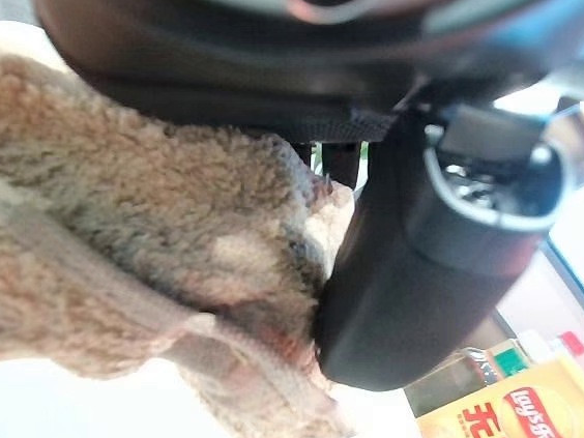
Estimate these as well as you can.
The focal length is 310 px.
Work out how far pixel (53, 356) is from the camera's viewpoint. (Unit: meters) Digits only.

0.067

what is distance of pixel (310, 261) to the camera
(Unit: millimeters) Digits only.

75

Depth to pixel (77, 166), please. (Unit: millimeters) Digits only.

67

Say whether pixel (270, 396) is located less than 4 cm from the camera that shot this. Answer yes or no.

No

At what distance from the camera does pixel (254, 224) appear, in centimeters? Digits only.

7.2

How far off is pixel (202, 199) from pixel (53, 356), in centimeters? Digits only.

4.2

